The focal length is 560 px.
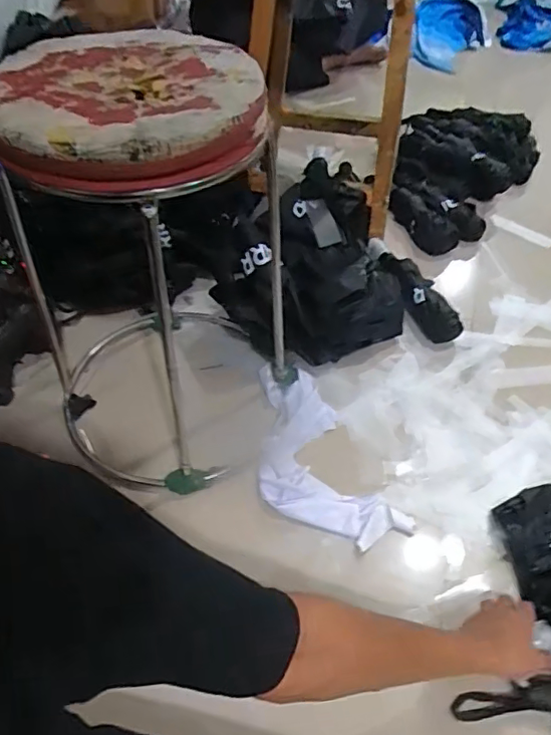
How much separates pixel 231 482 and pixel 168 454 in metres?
0.11

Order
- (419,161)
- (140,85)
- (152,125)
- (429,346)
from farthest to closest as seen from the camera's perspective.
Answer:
(419,161), (429,346), (140,85), (152,125)

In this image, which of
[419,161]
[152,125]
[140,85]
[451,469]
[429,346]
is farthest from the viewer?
[419,161]

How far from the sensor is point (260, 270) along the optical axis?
0.88m

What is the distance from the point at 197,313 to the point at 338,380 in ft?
0.97

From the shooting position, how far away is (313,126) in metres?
1.39

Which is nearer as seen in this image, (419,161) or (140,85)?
(140,85)

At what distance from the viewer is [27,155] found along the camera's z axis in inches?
19.26

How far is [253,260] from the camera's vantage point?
87.1cm

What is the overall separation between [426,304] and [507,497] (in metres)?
0.38

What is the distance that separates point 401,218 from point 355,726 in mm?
951

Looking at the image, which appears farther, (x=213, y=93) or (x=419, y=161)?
(x=419, y=161)

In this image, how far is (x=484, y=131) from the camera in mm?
1315

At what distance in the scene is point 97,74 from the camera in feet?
1.87

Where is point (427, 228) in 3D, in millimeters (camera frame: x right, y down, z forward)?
(316, -288, 1187)

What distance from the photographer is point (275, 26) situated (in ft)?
3.57

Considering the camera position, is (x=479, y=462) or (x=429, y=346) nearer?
(x=479, y=462)

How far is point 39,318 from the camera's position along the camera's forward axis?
2.972 feet

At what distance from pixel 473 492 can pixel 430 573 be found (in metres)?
0.14

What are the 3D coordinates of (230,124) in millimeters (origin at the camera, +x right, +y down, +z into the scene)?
(-40, -216, 507)

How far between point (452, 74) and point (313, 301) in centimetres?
141.2

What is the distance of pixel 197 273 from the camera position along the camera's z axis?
1.09 metres

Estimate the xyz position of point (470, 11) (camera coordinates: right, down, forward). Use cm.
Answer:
(64.7, -117.9, 192.9)
